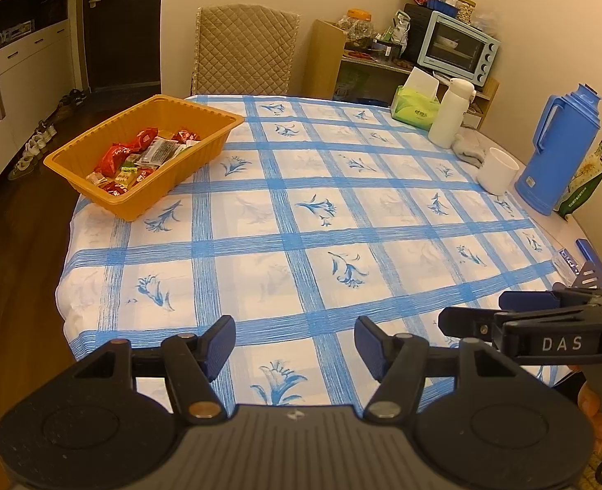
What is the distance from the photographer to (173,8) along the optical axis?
1008mm

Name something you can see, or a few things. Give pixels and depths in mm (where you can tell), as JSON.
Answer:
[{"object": "green bag", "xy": [587, 183]}, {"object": "blue jug", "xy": [562, 150]}, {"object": "white cup", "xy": [499, 175], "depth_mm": 559}, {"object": "white flask", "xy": [451, 113], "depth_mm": 639}, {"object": "green tissue box", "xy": [414, 111], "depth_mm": 728}, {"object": "table", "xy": [261, 216], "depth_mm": 416}]

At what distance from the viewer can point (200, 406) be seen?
0.060 meters

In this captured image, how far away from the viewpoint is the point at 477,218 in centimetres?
51.5

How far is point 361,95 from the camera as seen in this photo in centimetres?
152.2

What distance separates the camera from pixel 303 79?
4.687 feet

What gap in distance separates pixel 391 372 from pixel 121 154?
50.4 centimetres

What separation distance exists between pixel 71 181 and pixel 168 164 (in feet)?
0.467

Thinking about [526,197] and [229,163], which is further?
[526,197]

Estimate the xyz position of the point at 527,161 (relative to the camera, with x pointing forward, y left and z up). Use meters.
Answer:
(1.142, -1.090, 0.401)

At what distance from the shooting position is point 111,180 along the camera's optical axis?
0.413 metres

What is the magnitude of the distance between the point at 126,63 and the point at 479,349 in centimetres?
338.7

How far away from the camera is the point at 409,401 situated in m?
0.061

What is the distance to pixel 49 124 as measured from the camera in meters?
1.721

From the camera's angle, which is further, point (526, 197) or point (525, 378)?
point (526, 197)

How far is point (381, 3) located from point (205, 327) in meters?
1.640

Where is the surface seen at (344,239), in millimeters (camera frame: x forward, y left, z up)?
(412, -59, 7)
